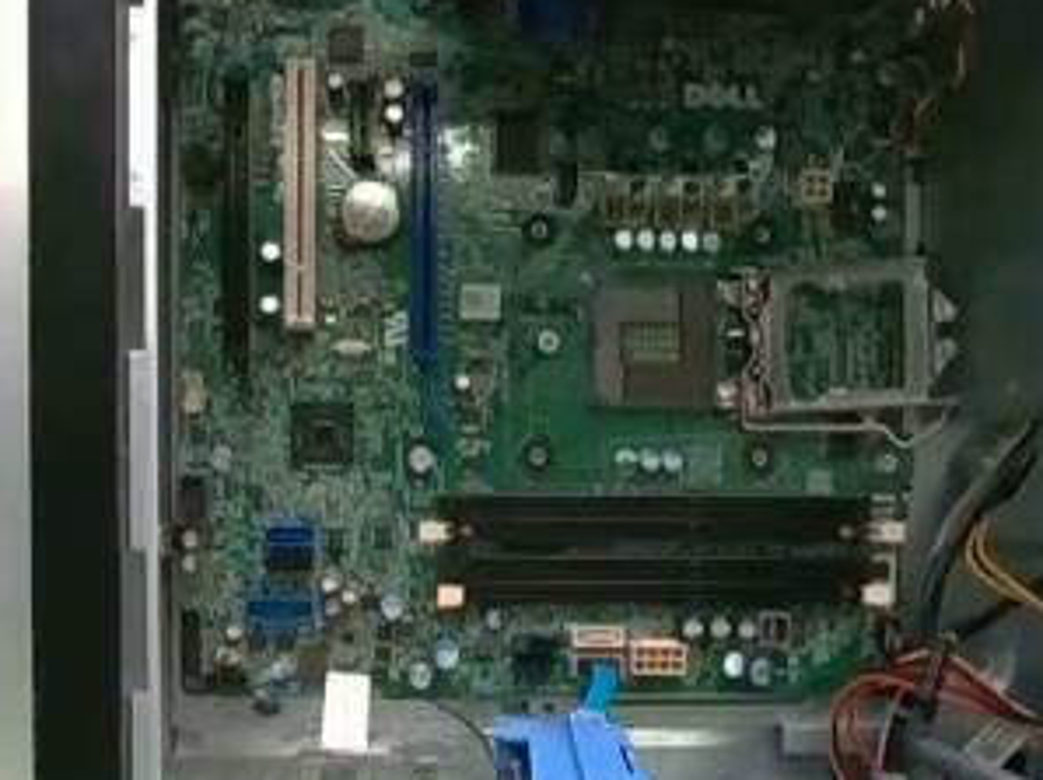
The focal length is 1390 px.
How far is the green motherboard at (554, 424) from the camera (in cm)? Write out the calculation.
Actual size ≈ 21.8 cm
Edge pixels: (554, 36), (554, 687)
Size in the image = 687 - 36 = 651 px
Distance from the camera = focal length * actual size / size in the image = 1390 * 21.8 / 651 = 46.5 cm
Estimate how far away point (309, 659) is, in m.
0.463
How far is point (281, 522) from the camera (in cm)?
46.0
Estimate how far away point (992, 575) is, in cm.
43.4
